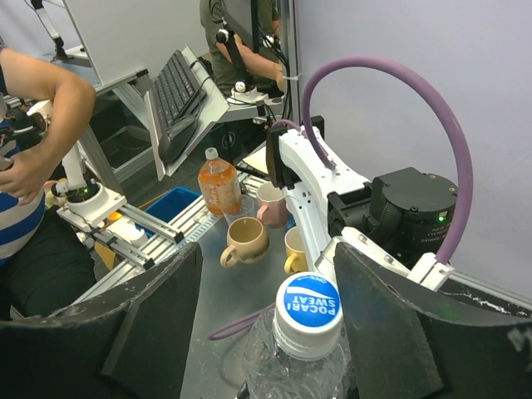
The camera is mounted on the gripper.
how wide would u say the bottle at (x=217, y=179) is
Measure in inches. Around 4.0 inches, I'd say.
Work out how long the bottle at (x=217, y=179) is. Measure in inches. That's around 6.9 inches.
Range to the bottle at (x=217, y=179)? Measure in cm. Somewhere near 85.2 centimeters.
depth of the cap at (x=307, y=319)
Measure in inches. 5.2 inches, roughly.
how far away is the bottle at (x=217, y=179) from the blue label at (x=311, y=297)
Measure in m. ~0.737 meters
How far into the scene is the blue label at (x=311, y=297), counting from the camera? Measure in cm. Roughly 13.8 centimeters.
